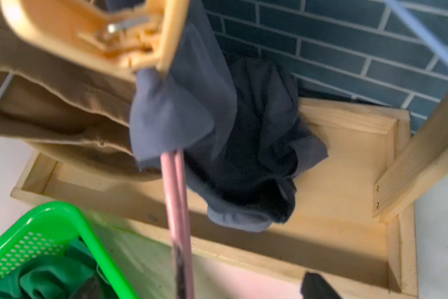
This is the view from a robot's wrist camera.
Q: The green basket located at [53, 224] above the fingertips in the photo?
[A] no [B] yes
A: B
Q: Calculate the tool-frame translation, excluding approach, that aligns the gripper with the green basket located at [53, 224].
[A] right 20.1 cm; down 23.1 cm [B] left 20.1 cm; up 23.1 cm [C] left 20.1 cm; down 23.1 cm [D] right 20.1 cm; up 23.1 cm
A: C
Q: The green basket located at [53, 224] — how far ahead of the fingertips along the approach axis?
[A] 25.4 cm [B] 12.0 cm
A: A
